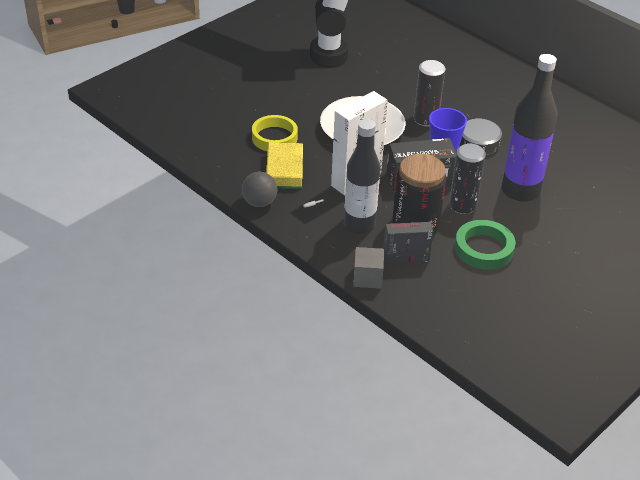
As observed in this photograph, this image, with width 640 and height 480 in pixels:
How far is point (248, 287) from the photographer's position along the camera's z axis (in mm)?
2819

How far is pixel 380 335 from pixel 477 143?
0.716 m

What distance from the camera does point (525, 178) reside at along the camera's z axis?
204.6 centimetres

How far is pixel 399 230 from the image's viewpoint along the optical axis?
74.99 inches

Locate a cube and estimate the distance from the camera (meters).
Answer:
(368, 267), 1.869 meters

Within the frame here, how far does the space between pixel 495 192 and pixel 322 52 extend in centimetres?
54.0

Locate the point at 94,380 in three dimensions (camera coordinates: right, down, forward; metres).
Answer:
(-0.538, 0.335, 2.578)

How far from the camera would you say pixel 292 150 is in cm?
212.9

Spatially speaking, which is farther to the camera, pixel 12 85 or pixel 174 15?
pixel 174 15

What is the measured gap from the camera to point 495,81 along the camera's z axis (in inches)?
93.61

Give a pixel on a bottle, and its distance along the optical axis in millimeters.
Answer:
[362, 182], 1919 millimeters

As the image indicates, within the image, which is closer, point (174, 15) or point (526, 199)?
point (526, 199)

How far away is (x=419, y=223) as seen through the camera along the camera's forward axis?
1.920 meters

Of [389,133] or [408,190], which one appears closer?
[408,190]

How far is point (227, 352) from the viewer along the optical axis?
265.4cm

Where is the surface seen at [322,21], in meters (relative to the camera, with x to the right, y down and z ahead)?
(0.005, -0.469, 2.323)

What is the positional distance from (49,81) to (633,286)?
217.8 cm

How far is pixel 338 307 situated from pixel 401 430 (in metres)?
0.411

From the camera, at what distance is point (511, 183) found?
2070 mm
